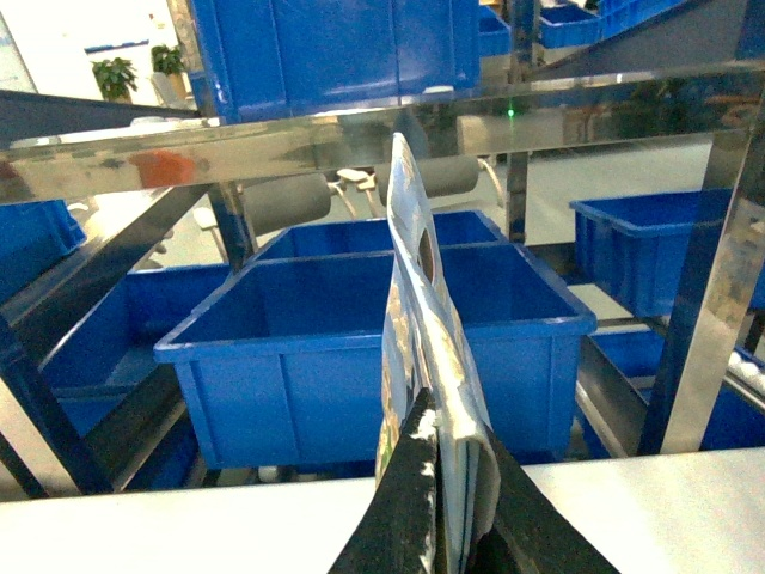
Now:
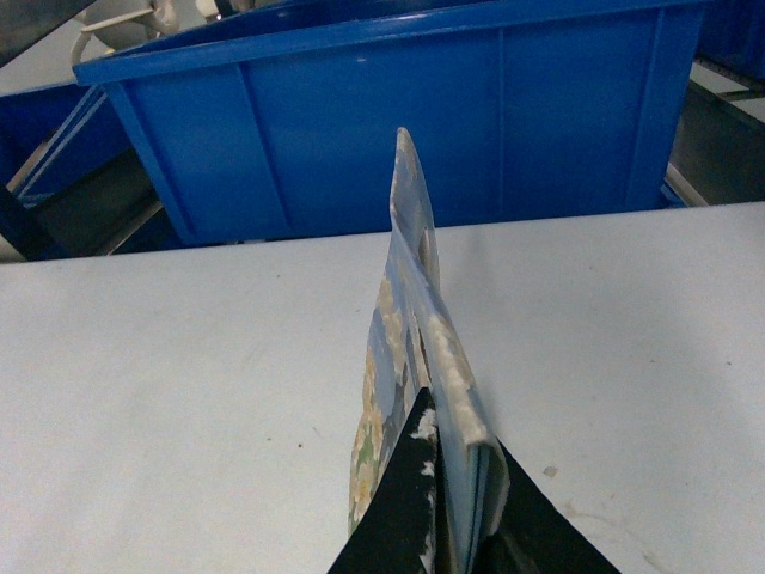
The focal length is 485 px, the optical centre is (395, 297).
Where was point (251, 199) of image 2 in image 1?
[272, 435]
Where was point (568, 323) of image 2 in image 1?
hidden
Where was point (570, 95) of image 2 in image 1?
[503, 375]
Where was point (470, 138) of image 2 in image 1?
hidden
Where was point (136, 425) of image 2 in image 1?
out of view
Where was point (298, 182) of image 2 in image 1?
[310, 425]
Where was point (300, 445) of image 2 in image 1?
out of view
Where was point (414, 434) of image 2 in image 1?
on the gripper
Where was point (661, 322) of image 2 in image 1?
hidden
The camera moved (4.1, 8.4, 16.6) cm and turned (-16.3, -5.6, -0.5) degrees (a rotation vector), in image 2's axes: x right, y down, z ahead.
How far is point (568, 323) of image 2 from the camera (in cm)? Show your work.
Match in image 1: hidden, so can't triangulate
Depth by eye ≈ 28.0 cm
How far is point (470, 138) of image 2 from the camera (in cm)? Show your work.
Match in image 1: hidden, so can't triangulate
Depth by eye ≈ 37.1 cm
